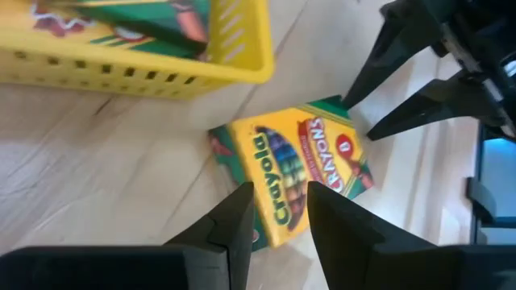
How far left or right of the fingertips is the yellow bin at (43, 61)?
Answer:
That's 81 millimetres left.
